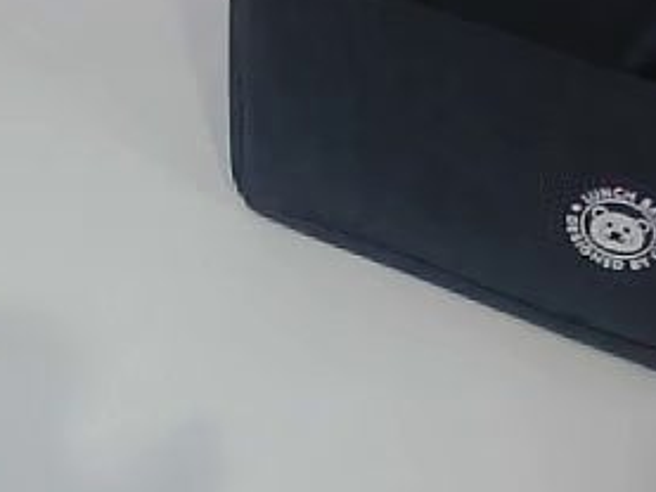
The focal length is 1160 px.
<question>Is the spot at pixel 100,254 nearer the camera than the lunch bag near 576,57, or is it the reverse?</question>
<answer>The lunch bag near 576,57.</answer>
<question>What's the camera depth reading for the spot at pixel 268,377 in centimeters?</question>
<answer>41.4 centimetres.</answer>
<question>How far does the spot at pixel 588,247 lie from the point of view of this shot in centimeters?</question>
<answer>38.7 centimetres.</answer>
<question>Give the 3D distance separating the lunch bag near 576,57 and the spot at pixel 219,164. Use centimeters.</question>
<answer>18.1 centimetres.</answer>
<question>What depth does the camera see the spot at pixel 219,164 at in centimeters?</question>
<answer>48.1 centimetres.</answer>
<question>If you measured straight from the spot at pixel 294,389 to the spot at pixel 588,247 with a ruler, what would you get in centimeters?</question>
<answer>11.4 centimetres.</answer>
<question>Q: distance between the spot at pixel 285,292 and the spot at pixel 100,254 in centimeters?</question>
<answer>7.2 centimetres.</answer>
